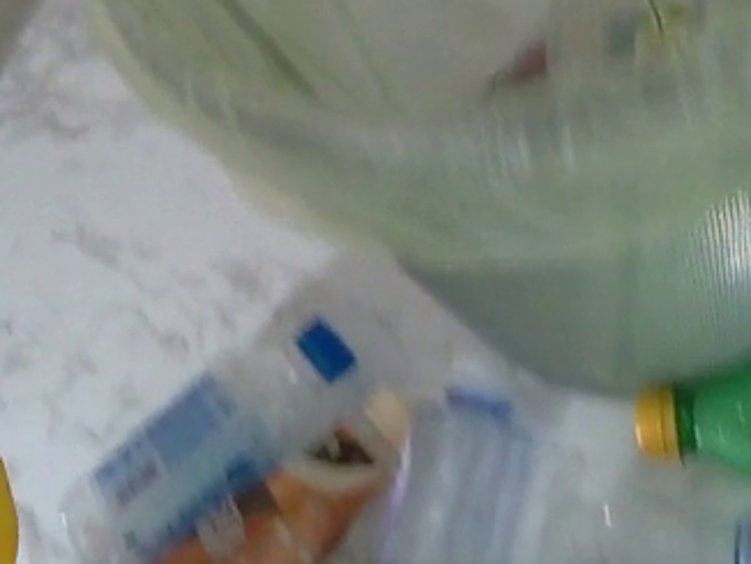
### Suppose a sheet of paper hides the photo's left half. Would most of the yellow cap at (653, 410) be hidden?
no

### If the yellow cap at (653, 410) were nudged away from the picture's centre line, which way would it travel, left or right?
right

